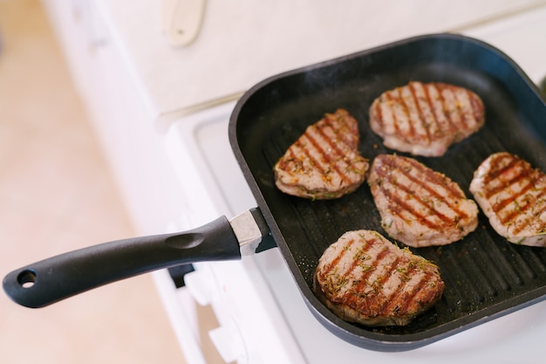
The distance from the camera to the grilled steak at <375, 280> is 68.5 centimetres.
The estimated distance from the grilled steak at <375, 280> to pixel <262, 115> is 19.3 centimetres.
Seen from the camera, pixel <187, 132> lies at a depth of 78.7 centimetres.
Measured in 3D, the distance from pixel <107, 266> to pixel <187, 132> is 21.2 centimetres.
